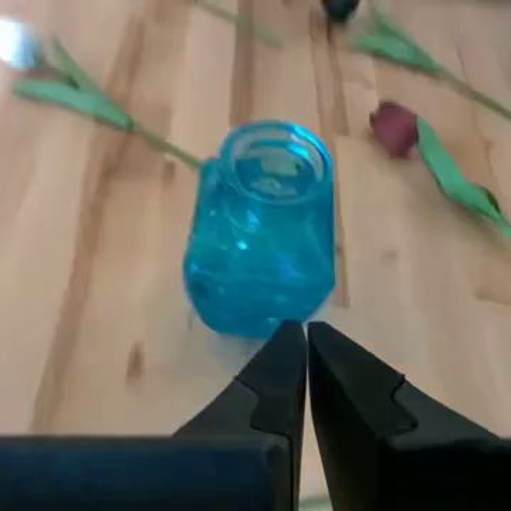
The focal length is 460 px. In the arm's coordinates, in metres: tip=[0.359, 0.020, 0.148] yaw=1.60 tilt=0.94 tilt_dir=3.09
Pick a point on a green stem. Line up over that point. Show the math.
Green stem: pixel (462, 85)
Going straight down, the gripper lands at: (252, 461)
Offset right in the image ≈ 0.193 m
Offset up in the image ≈ 0.336 m
Image right, in the arm's axes = (cos(yaw), sin(yaw)) = (cos(1.60), sin(1.60)) = (-0.029, 1.000)
Image up, in the arm's axes = (-sin(yaw), cos(yaw)) = (-1.000, -0.029)
Move = offset right · image right + offset up · image up = 0.193 · (-0.029, 1.000) + 0.336 · (-1.000, -0.029) = (-0.342, 0.183) m
New position = tip + move = (0.359, 0.020) + (-0.342, 0.183) = (0.017, 0.203) m
Distance to move = √((-0.342)² + 0.183²) = 0.388 m
Already lined up (within 0.02 m)? 0.388 ≥ 0.02, so no
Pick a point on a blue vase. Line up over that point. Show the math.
Blue vase: pixel (259, 253)
Going straight down, the gripper lands at: (252, 461)
Offset right in the image ≈ -0.007 m
Offset up in the image ≈ 0.061 m
Image right, in the arm's axes = (cos(yaw), sin(yaw)) = (cos(1.60), sin(1.60)) = (-0.029, 1.000)
Image up, in the arm's axes = (-sin(yaw), cos(yaw)) = (-1.000, -0.029)
Move = offset right · image right + offset up · image up = -0.007 · (-0.029, 1.000) + 0.061 · (-1.000, -0.029) = (-0.061, -0.009) m
New position = tip + move = (0.359, 0.020) + (-0.061, -0.009) = (0.298, 0.011) m
Distance to move = √((-0.061)² + (-0.009)²) = 0.062 m
Already lined up (within 0.02 m)? 0.062 ≥ 0.02, so no
